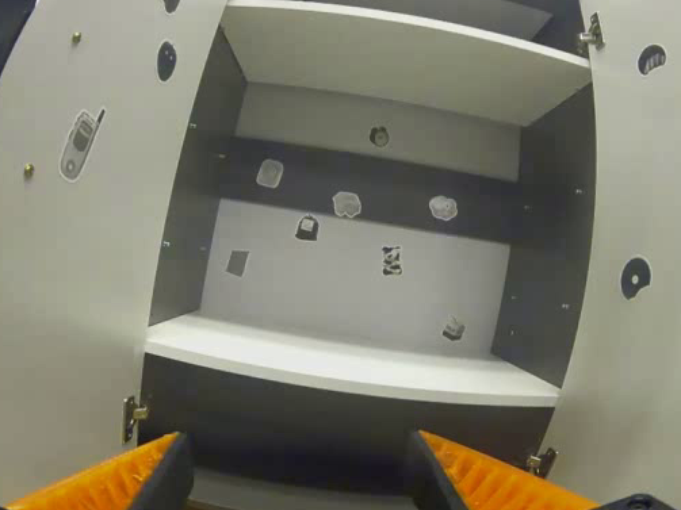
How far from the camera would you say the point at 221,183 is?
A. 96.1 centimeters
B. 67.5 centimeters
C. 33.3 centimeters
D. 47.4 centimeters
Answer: B
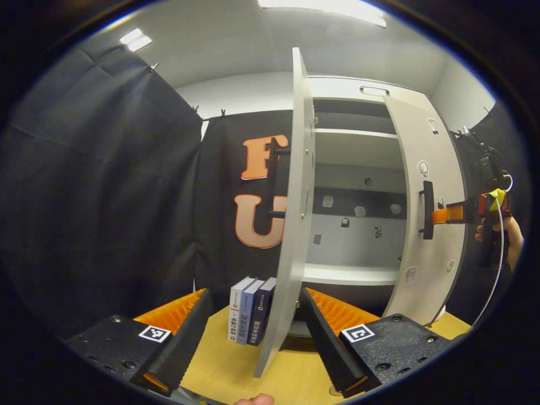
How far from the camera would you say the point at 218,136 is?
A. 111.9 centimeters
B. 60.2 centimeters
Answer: A
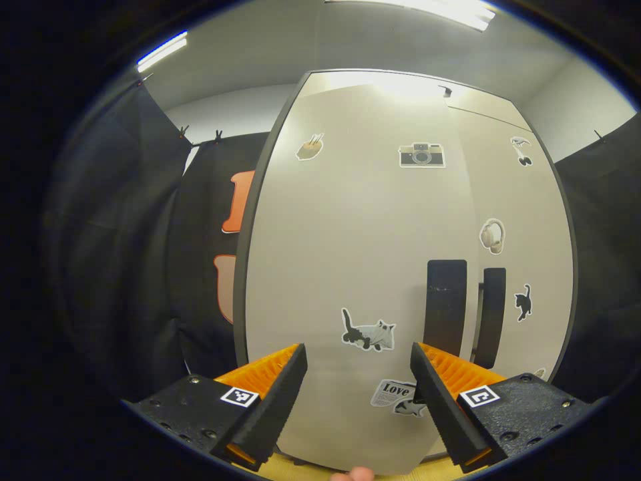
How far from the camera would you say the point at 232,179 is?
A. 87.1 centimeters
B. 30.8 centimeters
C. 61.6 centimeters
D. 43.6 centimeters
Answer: A
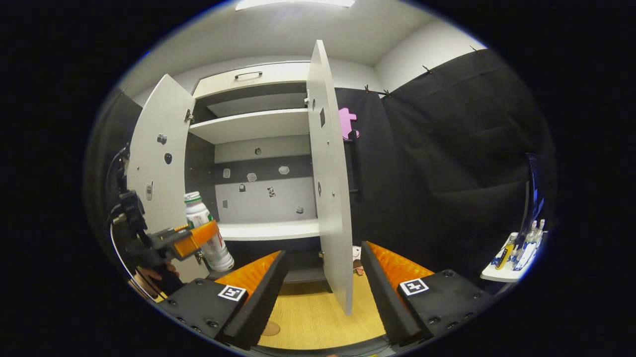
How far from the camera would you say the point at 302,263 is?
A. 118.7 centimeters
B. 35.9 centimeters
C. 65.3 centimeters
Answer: C
